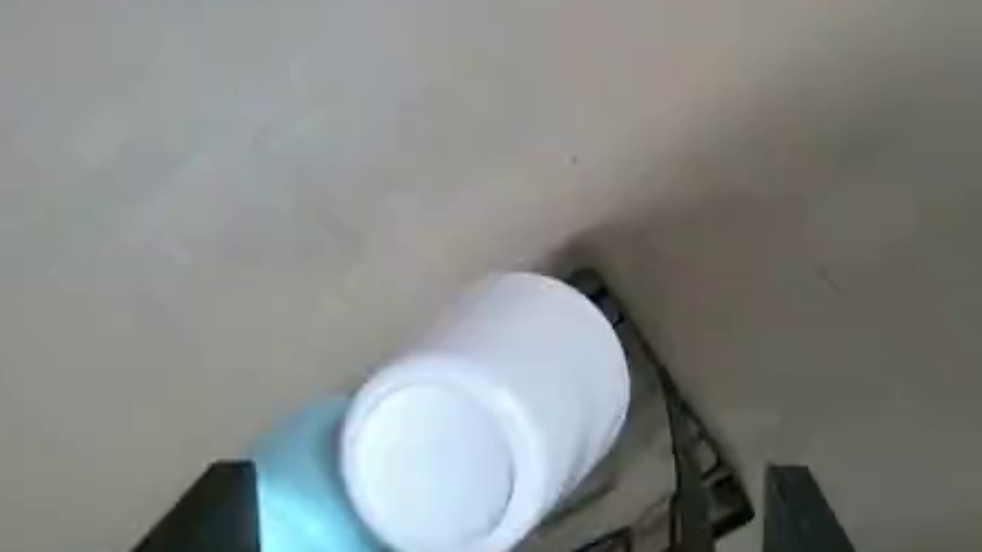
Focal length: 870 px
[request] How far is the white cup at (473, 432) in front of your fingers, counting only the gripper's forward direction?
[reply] I'd say 0.061m.
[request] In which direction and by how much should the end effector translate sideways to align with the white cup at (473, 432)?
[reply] Approximately 0.016m to the left.
